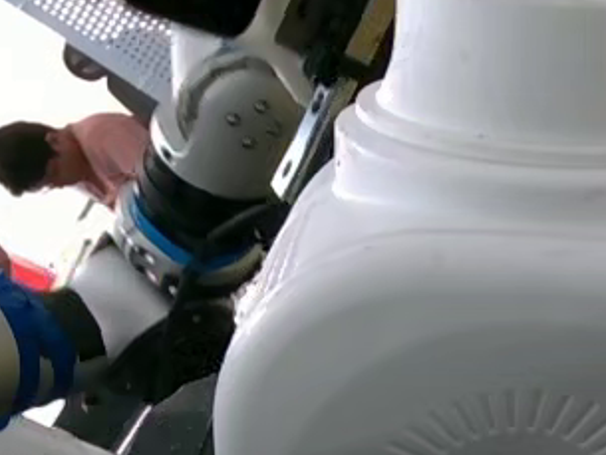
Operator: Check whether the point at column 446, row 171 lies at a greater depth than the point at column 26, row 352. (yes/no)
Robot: no
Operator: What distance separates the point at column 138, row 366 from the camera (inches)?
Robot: 13.9 inches
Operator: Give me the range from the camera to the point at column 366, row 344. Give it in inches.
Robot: 2.5 inches
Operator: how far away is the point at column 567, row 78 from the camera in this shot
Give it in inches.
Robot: 2.5 inches
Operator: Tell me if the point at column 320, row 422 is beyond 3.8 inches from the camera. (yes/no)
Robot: no
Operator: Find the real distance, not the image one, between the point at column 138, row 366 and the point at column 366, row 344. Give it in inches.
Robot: 11.9 inches
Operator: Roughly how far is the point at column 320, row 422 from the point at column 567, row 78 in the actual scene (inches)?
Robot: 1.4 inches
